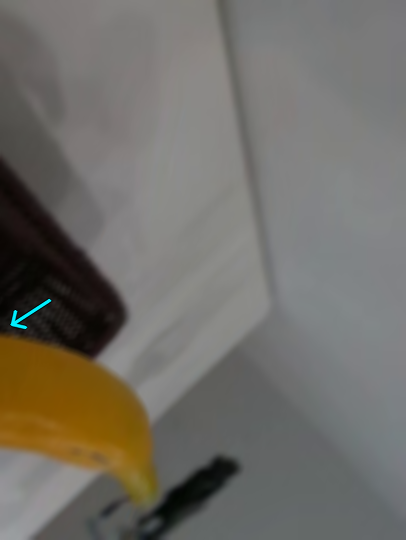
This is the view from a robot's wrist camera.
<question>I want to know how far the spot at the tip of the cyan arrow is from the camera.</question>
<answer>around 0.449 meters</answer>
